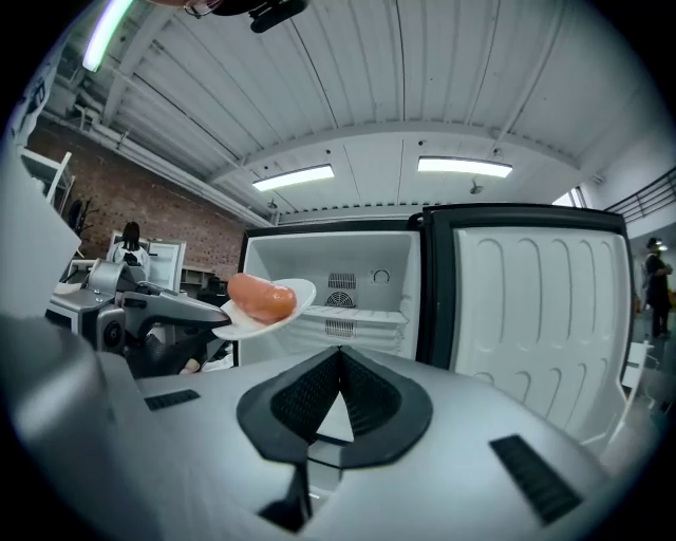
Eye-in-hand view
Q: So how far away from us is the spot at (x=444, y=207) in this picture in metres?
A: 0.2 m
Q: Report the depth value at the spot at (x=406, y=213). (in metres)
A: 3.0 m
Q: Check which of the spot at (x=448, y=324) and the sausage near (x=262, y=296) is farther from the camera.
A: the spot at (x=448, y=324)
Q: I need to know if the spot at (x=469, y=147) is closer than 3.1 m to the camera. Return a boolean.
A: true
